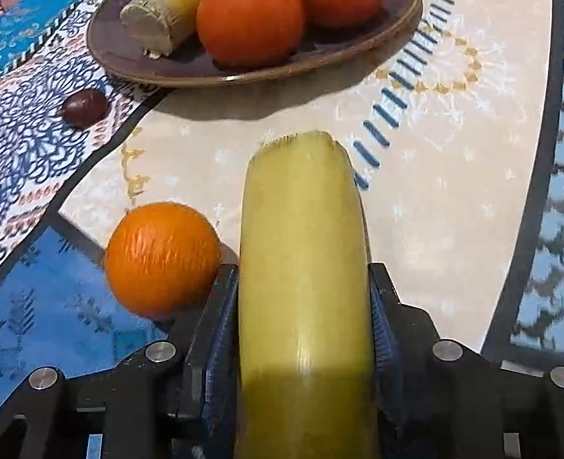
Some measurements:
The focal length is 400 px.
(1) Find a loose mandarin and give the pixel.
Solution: (161, 258)
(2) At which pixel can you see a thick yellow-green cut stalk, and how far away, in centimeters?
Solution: (304, 302), 9.5 cm
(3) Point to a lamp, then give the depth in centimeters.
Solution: I don't see any lamp in this image.
